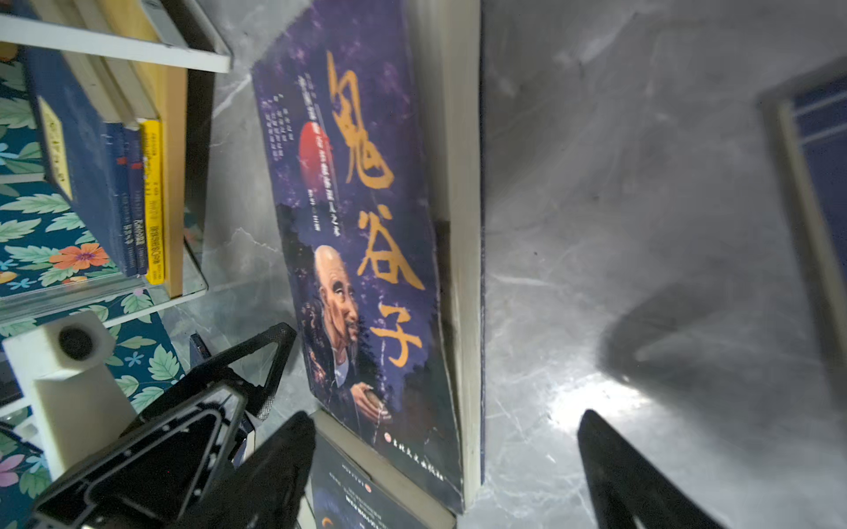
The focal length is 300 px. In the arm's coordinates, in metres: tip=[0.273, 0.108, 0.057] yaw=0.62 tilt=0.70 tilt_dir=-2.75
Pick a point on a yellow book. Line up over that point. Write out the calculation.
Yellow book: at (151, 127)
Where the gripper would land: (507, 352)
Gap right in the picture ≈ -0.252 m
Gap up in the picture ≈ 0.090 m
Picture right, in the arm's axes = (cos(yaw), sin(yaw)) = (cos(0.62), sin(0.62)) = (0.814, 0.581)
Picture up, in the arm's axes = (-sin(yaw), cos(yaw)) = (-0.581, 0.814)
Move = gap right * picture right + gap up * picture up = -0.252 * (0.814, 0.581) + 0.090 * (-0.581, 0.814) = (-0.257, -0.073) m
New position = tip + move = (0.273, 0.108) + (-0.257, -0.073) = (0.016, 0.035) m
Length of the move = sqrt((-0.257)^2 + (-0.073)^2) = 0.267 m
Lined up to begin with (within 0.02 m)? 0.267 >= 0.02, so no
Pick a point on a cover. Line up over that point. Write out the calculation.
Cover: at (333, 85)
Where the gripper would land: (507, 352)
Gap right in the picture ≈ -0.065 m
Gap up in the picture ≈ 0.099 m
Picture right, in the arm's axes = (cos(yaw), sin(yaw)) = (cos(0.62), sin(0.62)) = (0.814, 0.581)
Picture up, in the arm's axes = (-sin(yaw), cos(yaw)) = (-0.581, 0.814)
Move = gap right * picture right + gap up * picture up = -0.065 * (0.814, 0.581) + 0.099 * (-0.581, 0.814) = (-0.110, 0.043) m
New position = tip + move = (0.273, 0.108) + (-0.110, 0.043) = (0.163, 0.151) m
Length of the move = sqrt((-0.110)^2 + 0.043^2) = 0.118 m
Lined up to begin with (within 0.02 m)? 0.118 >= 0.02, so no
